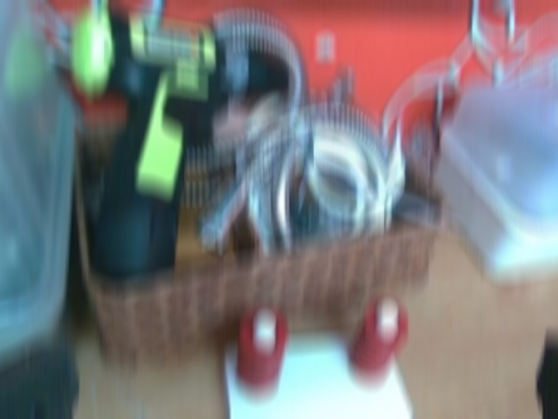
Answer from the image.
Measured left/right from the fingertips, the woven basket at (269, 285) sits 2.5cm to the left.
